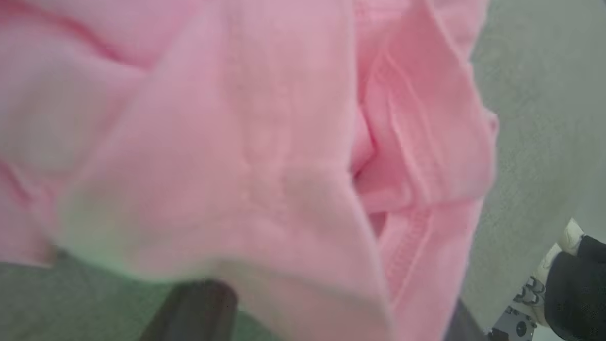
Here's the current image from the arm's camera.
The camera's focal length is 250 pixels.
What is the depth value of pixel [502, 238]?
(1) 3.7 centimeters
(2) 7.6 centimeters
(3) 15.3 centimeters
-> 3
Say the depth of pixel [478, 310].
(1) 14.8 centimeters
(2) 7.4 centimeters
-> 1
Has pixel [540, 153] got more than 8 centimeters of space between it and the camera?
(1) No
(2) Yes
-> 2
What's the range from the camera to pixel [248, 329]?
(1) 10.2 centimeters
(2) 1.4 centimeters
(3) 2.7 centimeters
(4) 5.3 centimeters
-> 1
